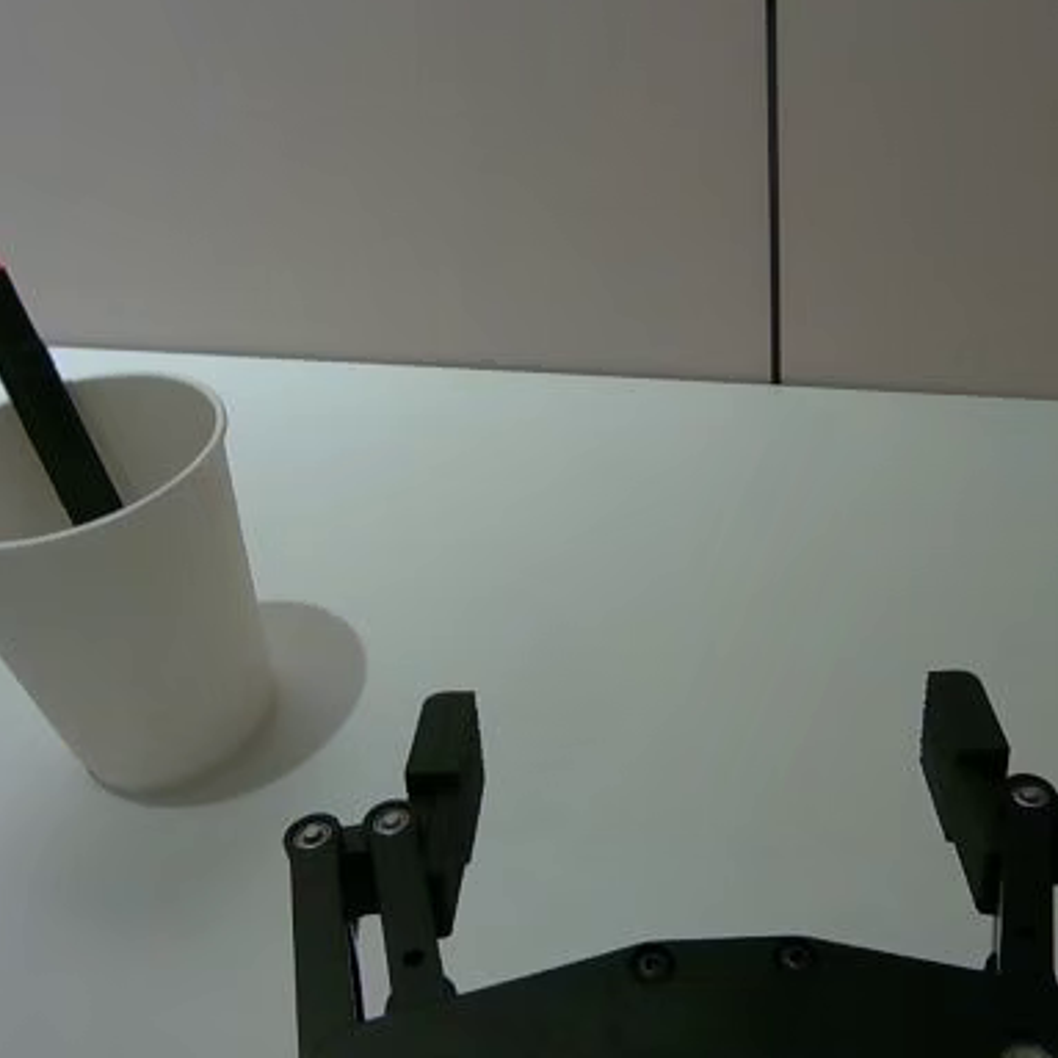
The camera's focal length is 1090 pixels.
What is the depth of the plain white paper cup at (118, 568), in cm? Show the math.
Real size ≈ 7.9 cm
Opposite edges: (4, 661), (227, 481)
Apparent size = sqrt((227 - 4)^2 + (661 - 481)^2) = 287 px
Distance from the camera = focal length * real size / apparent size = 1090 * 7.9 / 287 = 30.0 cm
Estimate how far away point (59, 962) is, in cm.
30.5
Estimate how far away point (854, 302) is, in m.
0.504
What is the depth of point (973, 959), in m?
0.293
